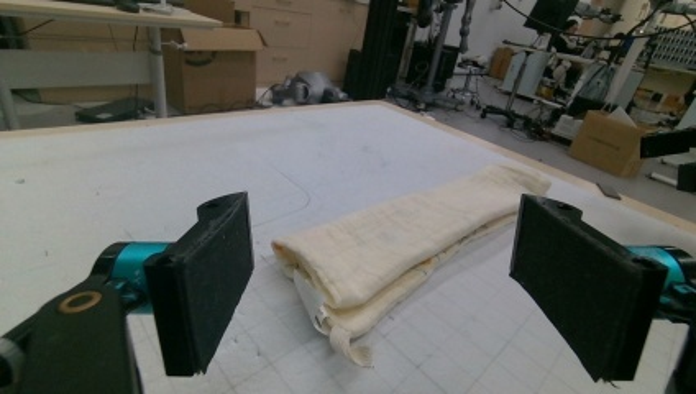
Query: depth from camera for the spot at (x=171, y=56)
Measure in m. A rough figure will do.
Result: Around 2.14 m.
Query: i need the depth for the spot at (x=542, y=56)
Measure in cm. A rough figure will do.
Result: 335 cm from the camera.
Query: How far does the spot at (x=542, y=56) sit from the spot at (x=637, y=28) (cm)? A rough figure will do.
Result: 70 cm or so.
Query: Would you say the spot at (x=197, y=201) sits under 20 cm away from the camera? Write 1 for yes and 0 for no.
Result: 0
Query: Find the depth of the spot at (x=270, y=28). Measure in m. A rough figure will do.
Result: Its depth is about 2.75 m.
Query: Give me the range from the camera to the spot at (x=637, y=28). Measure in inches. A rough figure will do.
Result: Around 113 in.
